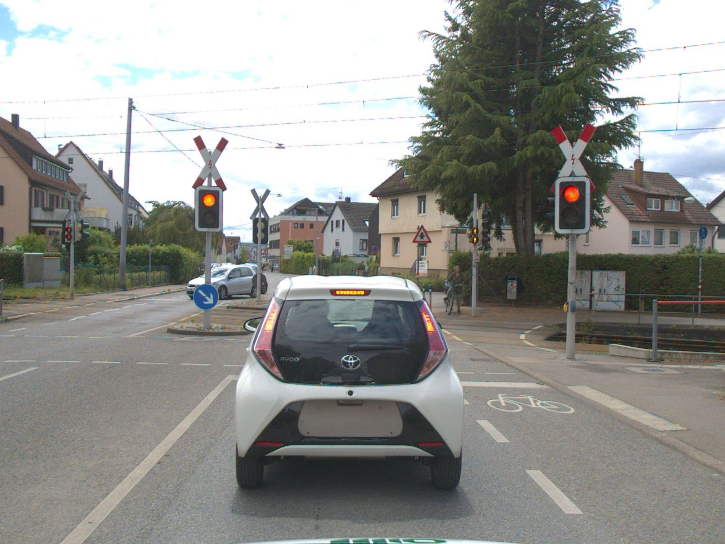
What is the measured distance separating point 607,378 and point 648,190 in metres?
54.2

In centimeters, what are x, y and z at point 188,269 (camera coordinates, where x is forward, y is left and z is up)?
(5824, 1392, 14)

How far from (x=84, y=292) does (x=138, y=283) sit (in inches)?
419

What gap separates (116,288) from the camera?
3959 cm

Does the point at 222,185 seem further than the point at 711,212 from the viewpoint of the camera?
No

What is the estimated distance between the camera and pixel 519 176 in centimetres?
2820

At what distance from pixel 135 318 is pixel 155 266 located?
3280cm

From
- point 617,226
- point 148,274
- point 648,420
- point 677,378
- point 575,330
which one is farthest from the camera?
point 617,226

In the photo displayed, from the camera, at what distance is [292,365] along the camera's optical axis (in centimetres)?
494

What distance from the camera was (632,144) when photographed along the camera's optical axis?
86.2 feet

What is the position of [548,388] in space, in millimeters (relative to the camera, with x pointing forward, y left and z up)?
(10250, -2591, -1546)

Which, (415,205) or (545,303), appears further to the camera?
(415,205)

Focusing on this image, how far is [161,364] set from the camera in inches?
455

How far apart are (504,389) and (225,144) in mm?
9894

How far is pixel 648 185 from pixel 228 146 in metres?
52.8

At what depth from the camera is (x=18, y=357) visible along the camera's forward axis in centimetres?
1209

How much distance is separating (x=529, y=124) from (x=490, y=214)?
383 centimetres

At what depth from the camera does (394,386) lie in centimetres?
494

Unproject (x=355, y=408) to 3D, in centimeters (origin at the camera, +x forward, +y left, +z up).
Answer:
(484, 5, -86)

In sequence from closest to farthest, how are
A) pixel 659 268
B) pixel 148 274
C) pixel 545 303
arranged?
pixel 659 268 < pixel 545 303 < pixel 148 274

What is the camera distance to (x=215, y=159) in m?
17.1

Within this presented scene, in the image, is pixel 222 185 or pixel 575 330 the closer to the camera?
pixel 222 185

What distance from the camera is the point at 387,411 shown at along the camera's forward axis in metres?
4.92
